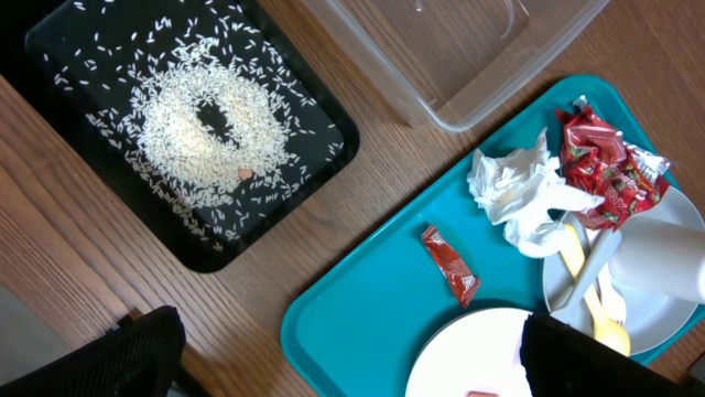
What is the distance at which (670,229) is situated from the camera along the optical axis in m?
0.335

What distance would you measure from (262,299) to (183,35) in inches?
9.92

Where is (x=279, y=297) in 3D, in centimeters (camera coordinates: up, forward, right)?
(-9.6, 35.0, -7.3)

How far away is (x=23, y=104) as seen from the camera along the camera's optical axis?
0.308m

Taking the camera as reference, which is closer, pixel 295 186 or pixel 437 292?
pixel 295 186

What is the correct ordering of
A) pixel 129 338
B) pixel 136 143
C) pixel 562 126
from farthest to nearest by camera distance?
pixel 562 126 > pixel 136 143 > pixel 129 338

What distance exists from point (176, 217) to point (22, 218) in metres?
0.135

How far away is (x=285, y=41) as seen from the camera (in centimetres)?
32.0

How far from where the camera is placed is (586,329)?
371 millimetres

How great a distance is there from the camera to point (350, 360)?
14.19 inches

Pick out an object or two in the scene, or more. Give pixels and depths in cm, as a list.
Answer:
- teal tray (364, 288): 35.5 cm

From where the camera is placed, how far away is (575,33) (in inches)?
9.85

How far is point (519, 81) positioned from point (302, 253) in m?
0.235

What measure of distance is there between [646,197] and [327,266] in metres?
0.301

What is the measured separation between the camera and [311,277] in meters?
0.351

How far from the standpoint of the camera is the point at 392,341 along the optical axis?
363mm

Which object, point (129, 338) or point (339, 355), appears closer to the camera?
point (129, 338)

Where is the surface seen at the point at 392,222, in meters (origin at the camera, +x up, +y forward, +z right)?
(-0.022, 0.341, 0.037)
